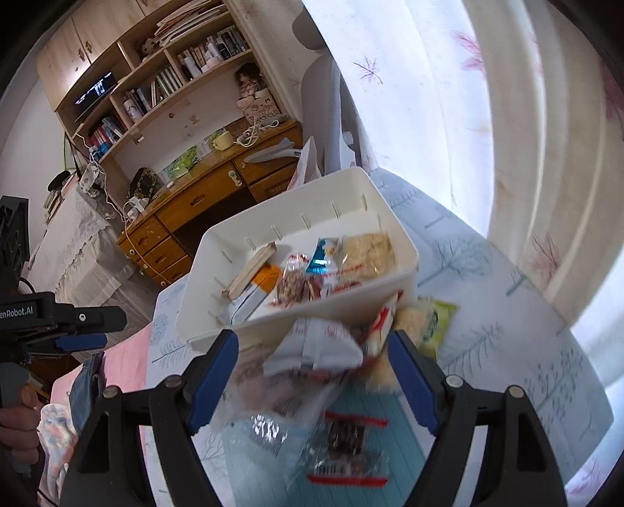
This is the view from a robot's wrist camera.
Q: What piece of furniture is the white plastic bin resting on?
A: The white plastic bin is on a table with a leaf-patterned cover.
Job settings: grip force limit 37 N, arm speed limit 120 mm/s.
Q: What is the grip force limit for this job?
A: 37 N
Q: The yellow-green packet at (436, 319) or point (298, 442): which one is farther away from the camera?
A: The yellow-green packet at (436, 319).
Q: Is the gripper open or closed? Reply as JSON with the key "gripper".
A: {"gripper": "open"}
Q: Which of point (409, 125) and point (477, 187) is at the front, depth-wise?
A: Point (477, 187).
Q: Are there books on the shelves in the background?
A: Yes, there are books on the shelves.
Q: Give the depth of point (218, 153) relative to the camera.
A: 114.3 centimeters.
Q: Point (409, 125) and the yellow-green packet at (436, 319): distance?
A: 31.5 centimeters.
